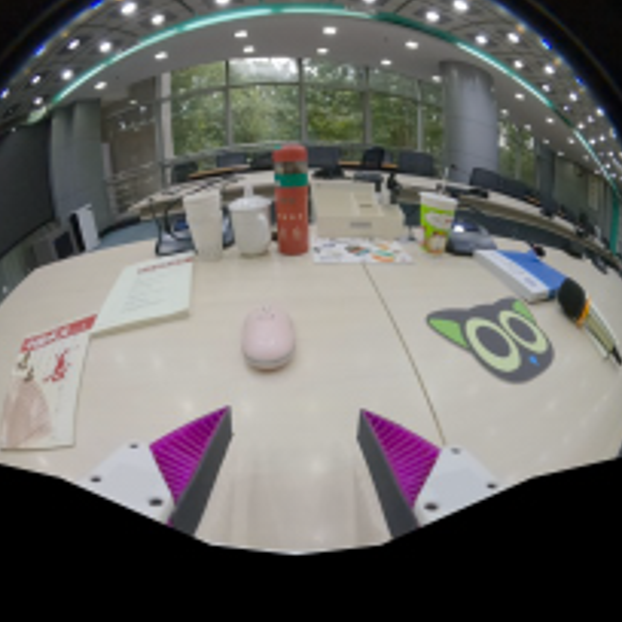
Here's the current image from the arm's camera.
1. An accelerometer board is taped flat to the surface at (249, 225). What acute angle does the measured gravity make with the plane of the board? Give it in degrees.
About 3 deg
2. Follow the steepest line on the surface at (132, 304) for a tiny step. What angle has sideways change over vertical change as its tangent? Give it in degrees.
About 89 deg
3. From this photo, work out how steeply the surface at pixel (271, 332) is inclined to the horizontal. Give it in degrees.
About 6 deg
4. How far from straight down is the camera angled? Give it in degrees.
About 55 deg
